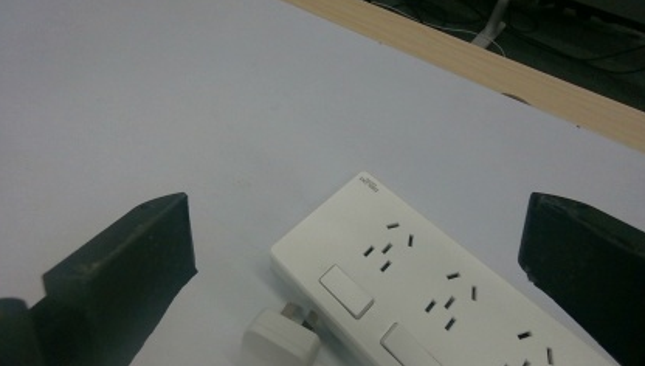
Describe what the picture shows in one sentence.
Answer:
A gripper's two dark fingers reach over a pale tabletop that holds a white power strip with switches and a white plug.
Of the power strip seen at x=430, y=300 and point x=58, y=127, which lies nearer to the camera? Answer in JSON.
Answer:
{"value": "power strip seen at x=430, y=300"}
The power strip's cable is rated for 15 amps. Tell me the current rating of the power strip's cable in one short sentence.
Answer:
The power strip's cable is rated for 15 amps.
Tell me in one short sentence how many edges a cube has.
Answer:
A cube has 12 edges.
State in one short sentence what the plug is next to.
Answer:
The plug is next to the power strip.
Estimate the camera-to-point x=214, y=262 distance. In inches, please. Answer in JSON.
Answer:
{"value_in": 8.4}
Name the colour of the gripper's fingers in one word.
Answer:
Black
